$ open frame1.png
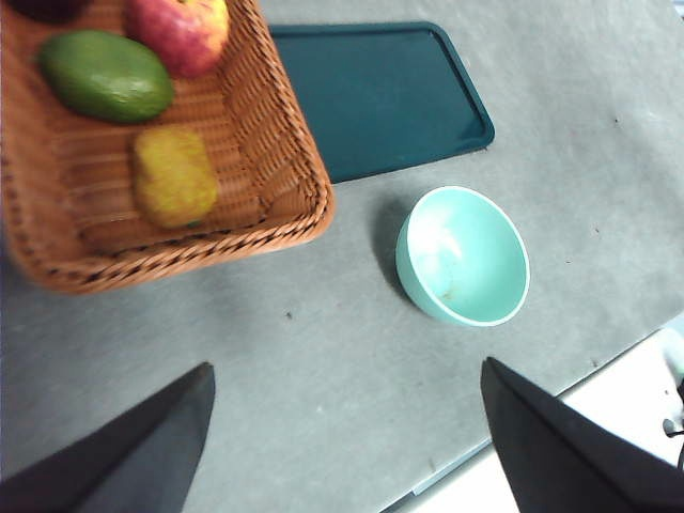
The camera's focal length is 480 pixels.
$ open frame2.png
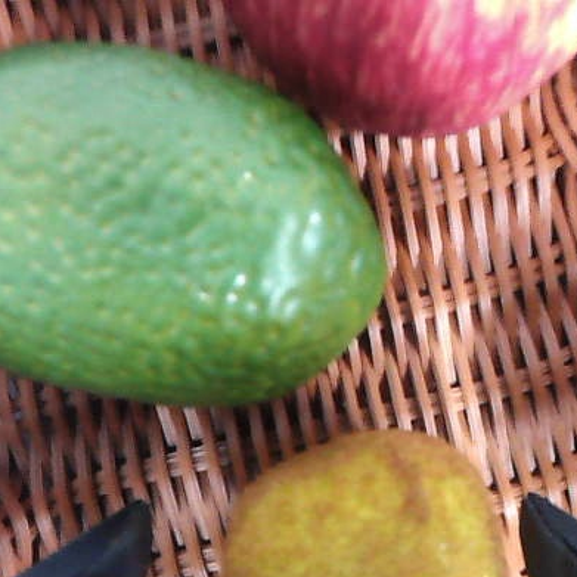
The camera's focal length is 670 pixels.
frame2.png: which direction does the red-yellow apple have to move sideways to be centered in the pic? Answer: left
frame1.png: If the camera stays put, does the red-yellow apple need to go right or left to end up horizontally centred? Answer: right
